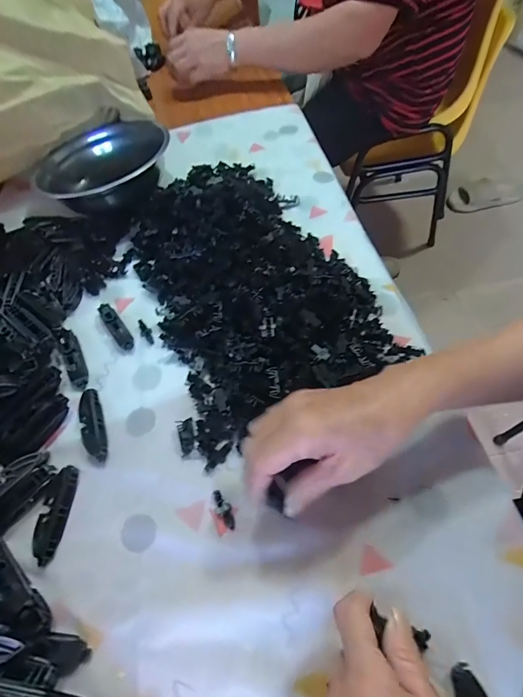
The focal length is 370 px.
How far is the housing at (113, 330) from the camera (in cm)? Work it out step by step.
Edges: (100, 304), (131, 350)
Real size ≈ 6.7 cm
Size in the image = √((131 − 100)² + (350 − 304)²) = 55 px
Distance from the camera = focal length × real size ÷ size in the image = 370 × 6.7 ÷ 55 = 45.1 cm
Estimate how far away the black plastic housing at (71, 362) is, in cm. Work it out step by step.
Edges: (61, 327), (84, 389)
Real size ≈ 7.6 cm
Size in the image = √((84 − 61)² + (389 − 327)²) = 66 px
Distance from the camera = focal length × real size ÷ size in the image = 370 × 7.6 ÷ 66 = 42.6 cm
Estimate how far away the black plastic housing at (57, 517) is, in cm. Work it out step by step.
Edges: (69, 465), (38, 566)
Real size ≈ 9.8 cm
Size in the image = √((69 − 38)² + (566 − 465)²) = 106 px
Distance from the camera = focal length × real size ÷ size in the image = 370 × 9.8 ÷ 106 = 34.2 cm
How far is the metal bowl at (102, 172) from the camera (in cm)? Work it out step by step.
Edges: (35, 186), (169, 137)
Real size ≈ 21.3 cm
Size in the image = √((169 − 35)² + (186 − 137)²) = 143 px
Distance from the camera = focal length × real size ÷ size in the image = 370 × 21.3 ÷ 143 = 55.1 cm
